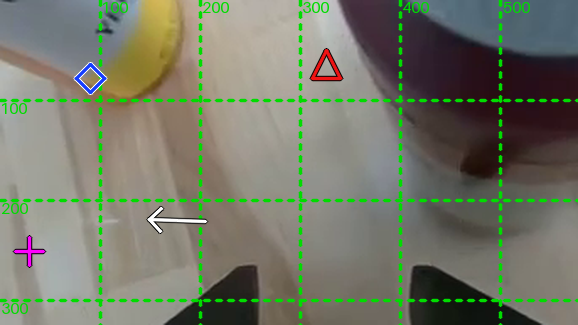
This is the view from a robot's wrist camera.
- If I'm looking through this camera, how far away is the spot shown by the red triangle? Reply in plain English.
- From the viewpoint of this photo, the spot shown by the red triangle is 0.125 m away.
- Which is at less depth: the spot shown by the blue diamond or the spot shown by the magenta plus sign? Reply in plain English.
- Of the spot shown by the blue diamond and the spot shown by the magenta plus sign, the one in front from the camera's view is the spot shown by the blue diamond.
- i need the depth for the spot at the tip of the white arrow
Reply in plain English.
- The estimated depth of the spot at the tip of the white arrow from the camera is 0.133 m.
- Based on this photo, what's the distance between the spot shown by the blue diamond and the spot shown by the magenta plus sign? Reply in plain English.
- Going straight from the spot shown by the blue diamond to the spot shown by the magenta plus sign covers 0.053 m.
